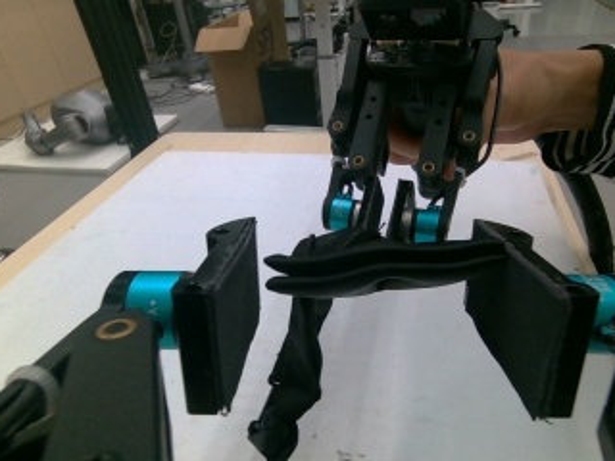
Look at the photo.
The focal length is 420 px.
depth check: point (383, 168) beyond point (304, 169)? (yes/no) no
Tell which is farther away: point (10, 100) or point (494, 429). point (10, 100)
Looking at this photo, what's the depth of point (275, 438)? 13.8 cm
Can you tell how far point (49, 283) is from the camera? 39.5 cm
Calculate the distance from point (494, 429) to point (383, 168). 16.8 cm
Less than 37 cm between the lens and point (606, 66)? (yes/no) yes
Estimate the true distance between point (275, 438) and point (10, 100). 315.5 cm
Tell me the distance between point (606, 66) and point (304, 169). 34.1 cm
